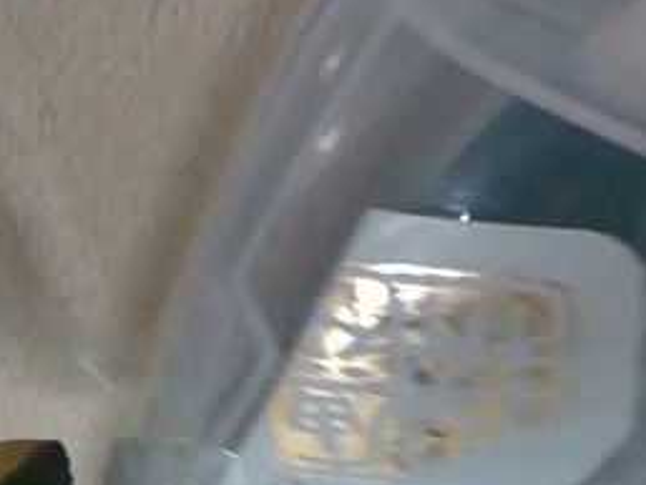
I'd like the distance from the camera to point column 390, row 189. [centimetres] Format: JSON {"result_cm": 7.3}
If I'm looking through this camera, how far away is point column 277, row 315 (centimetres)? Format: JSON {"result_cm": 8.1}
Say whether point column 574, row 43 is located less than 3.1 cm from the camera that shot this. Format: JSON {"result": false}
